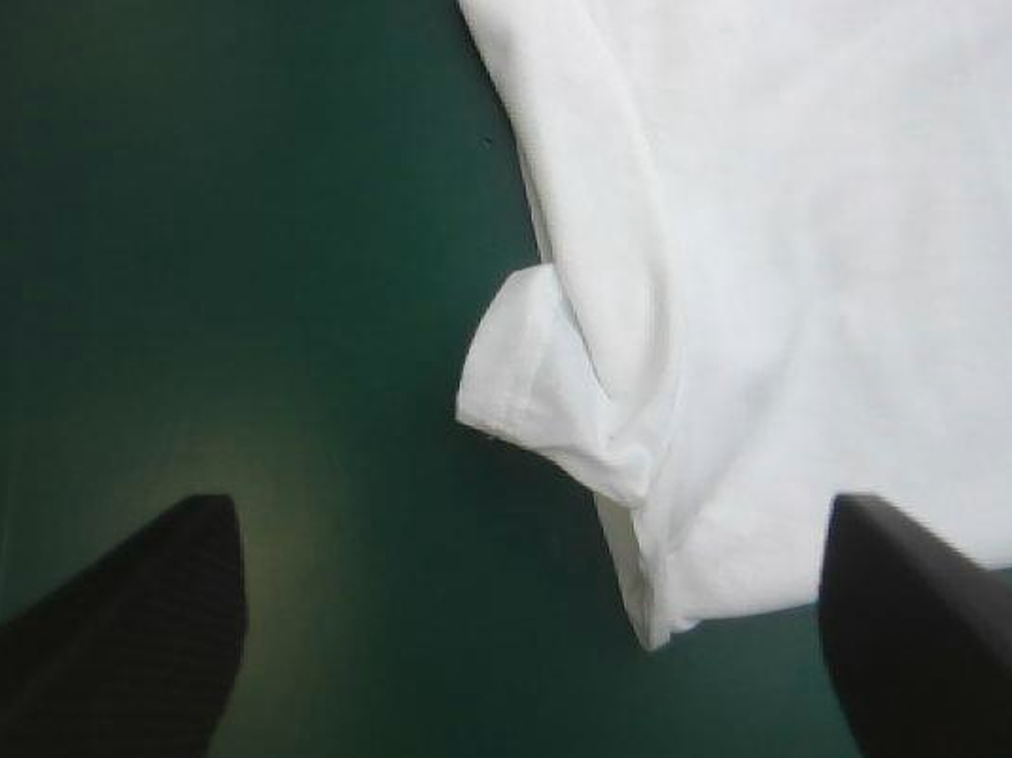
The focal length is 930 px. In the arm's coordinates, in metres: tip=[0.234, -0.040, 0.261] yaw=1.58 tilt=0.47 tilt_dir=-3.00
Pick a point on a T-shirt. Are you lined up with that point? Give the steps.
T-shirt: pixel (829, 142)
Spot straight below the gripper: (571, 477)
Gap right in the picture ~ 0.085 m
Gap up in the picture ~ 0.102 m
Picture right, in the arm's axes = (cos(yaw), sin(yaw)) = (cos(1.58), sin(1.58)) = (-0.009, 1.000)
Picture up, in the arm's axes = (-sin(yaw), cos(yaw)) = (-1.000, -0.009)
Move = gap right * picture right + gap up * picture up = 0.085 * (-0.009, 1.000) + 0.102 * (-1.000, -0.009) = (-0.103, 0.084) m
Goal = tip + move = (0.234, -0.040) + (-0.103, 0.084) = (0.131, 0.044) m
Distance to move = sqrt((-0.103)**2 + 0.084**2) = 0.133 m
Lined up (within 0.02 m)? 0.133 >= 0.02, so no
